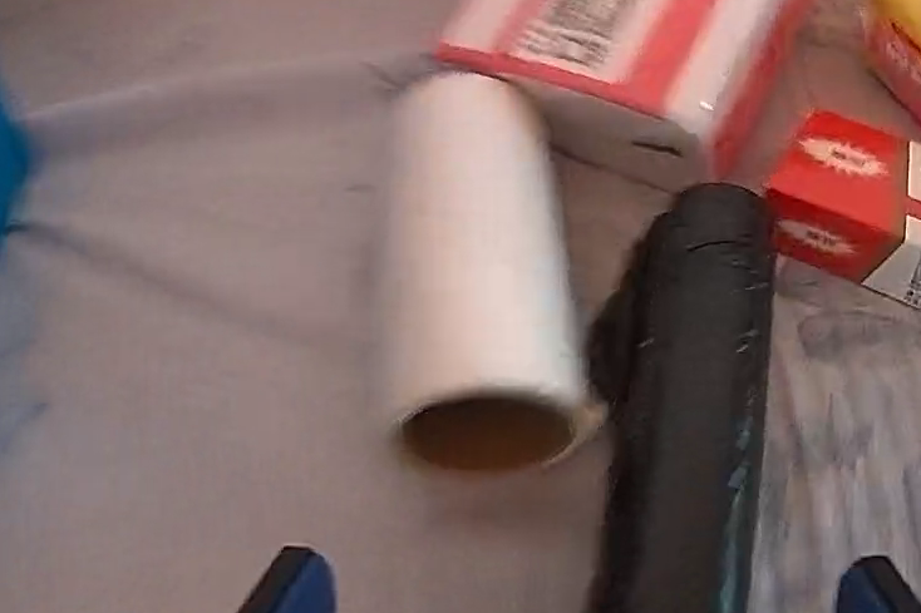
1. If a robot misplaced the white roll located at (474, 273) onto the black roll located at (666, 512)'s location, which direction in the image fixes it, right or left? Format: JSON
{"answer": "left"}
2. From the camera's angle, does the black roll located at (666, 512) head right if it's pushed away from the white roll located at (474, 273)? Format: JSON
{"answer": "yes"}
